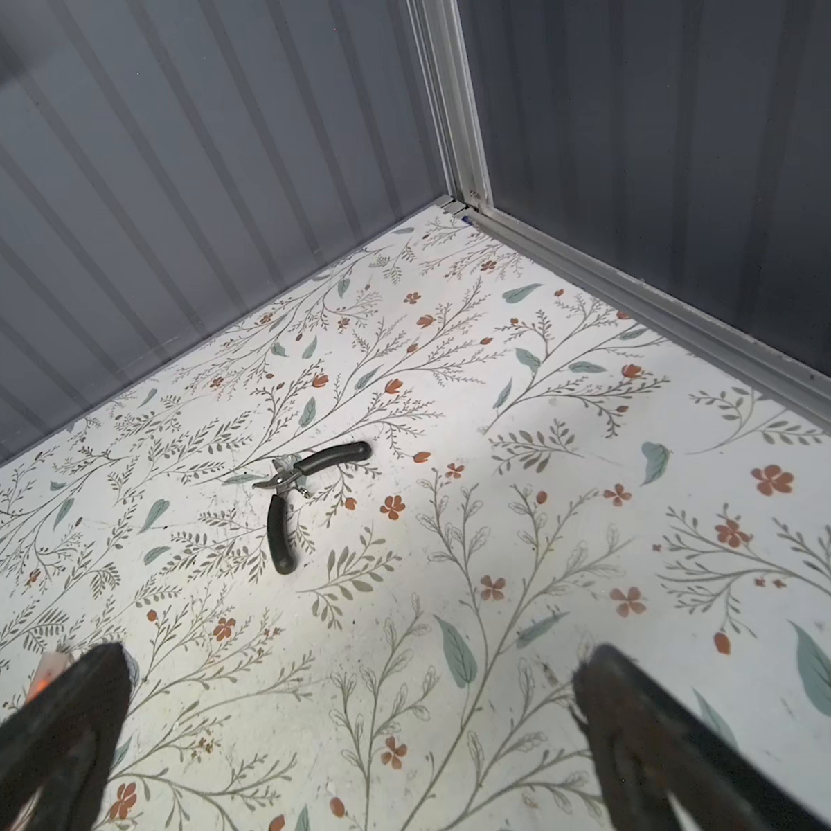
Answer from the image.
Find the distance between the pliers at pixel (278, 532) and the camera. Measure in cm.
31 cm

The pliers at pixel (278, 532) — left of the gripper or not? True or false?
true

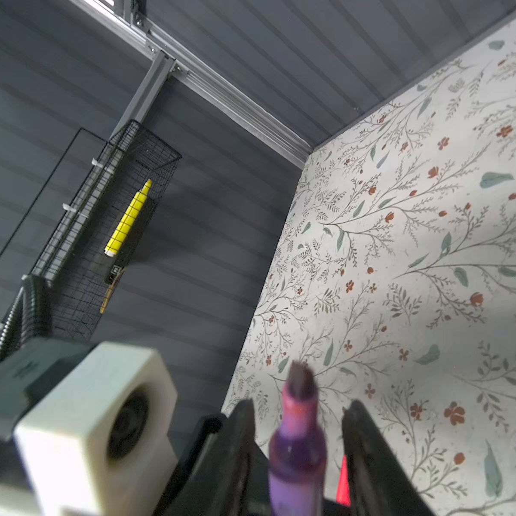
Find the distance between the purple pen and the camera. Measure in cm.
7 cm

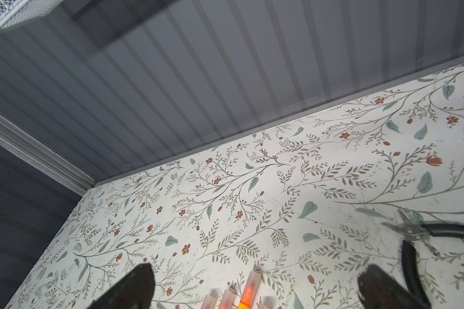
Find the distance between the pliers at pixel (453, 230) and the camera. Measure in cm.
22 cm

